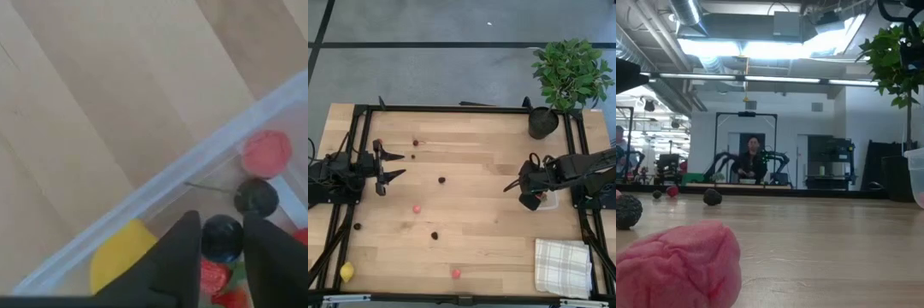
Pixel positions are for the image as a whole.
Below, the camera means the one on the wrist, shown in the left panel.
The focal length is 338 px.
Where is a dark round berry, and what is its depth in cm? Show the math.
Location: (258, 199)
Edge pixels: (236, 193), (278, 201)
Apparent size = sqrt((278 - 236)**2 + (201 - 193)**2) = 43 px
Actual size ~ 2.5 cm
Depth = focal length * actual size / apparent size = 338 * 2.5 / 43 = 19.7 cm
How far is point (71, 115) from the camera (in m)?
0.197
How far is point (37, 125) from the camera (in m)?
0.195
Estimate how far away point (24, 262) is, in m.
0.200
